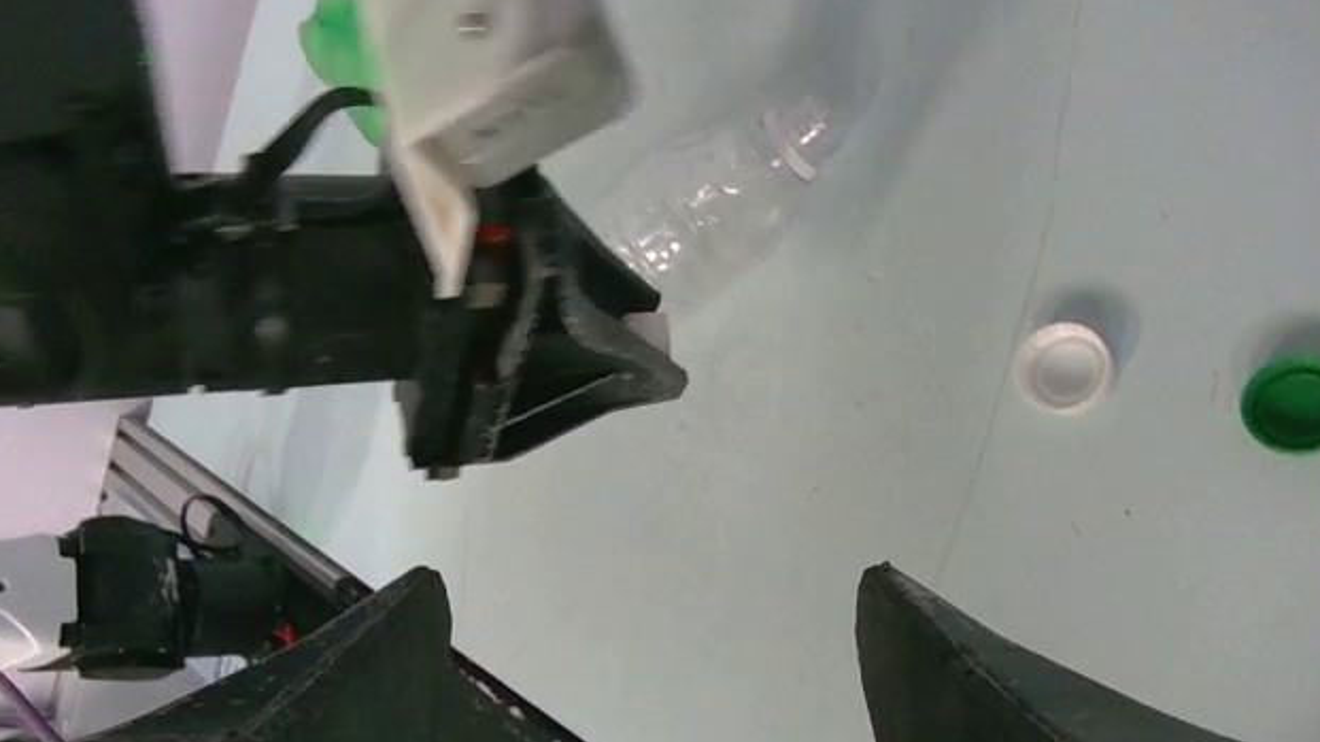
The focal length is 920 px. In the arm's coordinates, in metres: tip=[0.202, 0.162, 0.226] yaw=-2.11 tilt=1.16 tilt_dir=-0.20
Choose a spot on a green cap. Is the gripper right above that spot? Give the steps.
Green cap: pixel (1299, 400)
Where the gripper would land: (1044, 595)
Offset right in the picture ≈ 0.081 m
Offset up in the picture ≈ 0.056 m
Picture right, in the arm's axes = (cos(yaw), sin(yaw)) = (cos(-2.11), sin(-2.11)) = (-0.513, -0.858)
Picture up, in the arm's axes = (-sin(yaw), cos(yaw)) = (0.858, -0.513)
Move = offset right × picture right + offset up × picture up = 0.081 × (-0.513, -0.858) + 0.056 × (0.858, -0.513) = (0.006, -0.098) m
Goal = tip + move = (0.202, 0.162) + (0.006, -0.098) = (0.208, 0.064) m
Length of the move = √(0.006² + (-0.098)²) = 0.098 m
Lined up (within 0.02 m)? 0.098 ≥ 0.02, so no
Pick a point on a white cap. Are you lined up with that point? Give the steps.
White cap: pixel (1061, 358)
Where the gripper would land: (1044, 595)
Offset right in the picture ≈ 0.014 m
Offset up in the picture ≈ 0.082 m
Picture right, in the arm's axes = (cos(yaw), sin(yaw)) = (cos(-2.11), sin(-2.11)) = (-0.513, -0.858)
Picture up, in the arm's axes = (-sin(yaw), cos(yaw)) = (0.858, -0.513)
Move = offset right × picture right + offset up × picture up = 0.014 × (-0.513, -0.858) + 0.082 × (0.858, -0.513) = (0.063, -0.054) m
Goal = tip + move = (0.202, 0.162) + (0.063, -0.054) = (0.265, 0.108) m
Length of the move = √(0.063² + (-0.054)²) = 0.083 m
Lined up (within 0.02 m)? 0.083 ≥ 0.02, so no
